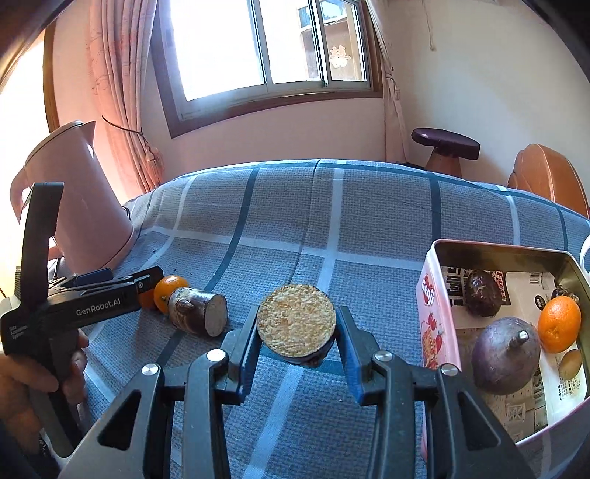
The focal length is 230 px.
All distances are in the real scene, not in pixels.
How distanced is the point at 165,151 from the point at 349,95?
1.38m

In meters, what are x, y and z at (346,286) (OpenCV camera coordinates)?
(0.041, 0.027, 0.185)

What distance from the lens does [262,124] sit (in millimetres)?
1105

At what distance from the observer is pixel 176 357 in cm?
14.9

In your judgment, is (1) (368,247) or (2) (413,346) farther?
(1) (368,247)

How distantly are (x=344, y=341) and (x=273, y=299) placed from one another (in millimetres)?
39

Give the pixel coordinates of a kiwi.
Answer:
[569, 363]

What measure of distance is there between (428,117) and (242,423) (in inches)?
99.46

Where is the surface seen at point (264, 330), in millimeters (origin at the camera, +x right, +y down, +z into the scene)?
(-15, 34, 97)

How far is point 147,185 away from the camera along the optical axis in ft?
2.48

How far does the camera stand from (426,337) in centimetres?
12.8

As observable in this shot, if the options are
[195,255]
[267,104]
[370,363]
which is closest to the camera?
[370,363]

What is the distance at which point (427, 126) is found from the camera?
1.75 metres

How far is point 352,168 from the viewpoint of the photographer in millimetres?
231

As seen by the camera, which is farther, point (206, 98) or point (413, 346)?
point (206, 98)

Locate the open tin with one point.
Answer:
[497, 247]

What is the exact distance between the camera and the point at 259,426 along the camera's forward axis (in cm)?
10.7

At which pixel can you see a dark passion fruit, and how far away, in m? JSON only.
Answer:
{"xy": [483, 293], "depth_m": 0.123}

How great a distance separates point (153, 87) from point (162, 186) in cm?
79.3

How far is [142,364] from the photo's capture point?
0.14 metres

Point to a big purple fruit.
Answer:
[505,353]
